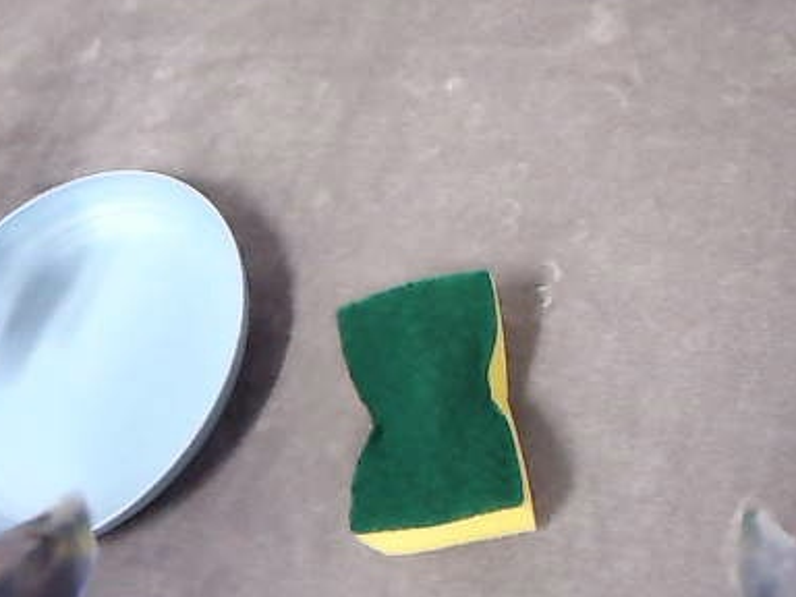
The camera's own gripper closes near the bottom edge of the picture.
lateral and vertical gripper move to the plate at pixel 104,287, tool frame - Left by 0.160 m, then down by 0.073 m.
